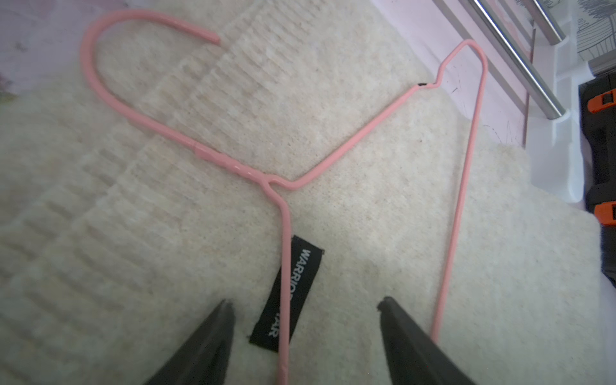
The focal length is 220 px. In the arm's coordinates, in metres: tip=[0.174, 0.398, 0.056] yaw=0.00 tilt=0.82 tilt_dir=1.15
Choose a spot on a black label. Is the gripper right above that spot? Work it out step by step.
Black label: pixel (303, 267)
Spot straight below the gripper: (298, 306)
Gap right in the picture ≈ 0.001 m
Gap up in the picture ≈ 0.017 m
Picture right, in the arm's axes = (cos(yaw), sin(yaw)) = (cos(0.00), sin(0.00)) = (1.000, 0.000)
Picture up, in the arm's axes = (-sin(yaw), cos(yaw)) = (0.000, 1.000)
Move = gap right * picture right + gap up * picture up = 0.001 * (1.000, 0.000) + 0.017 * (0.000, 1.000) = (0.001, 0.017) m
Target = tip + move = (0.174, 0.398) + (0.001, 0.017) = (0.175, 0.415) m
Distance to move = sqrt(0.001^2 + 0.017^2) = 0.017 m
Lined up (within 0.02 m)? 0.017 < 0.02, so yes
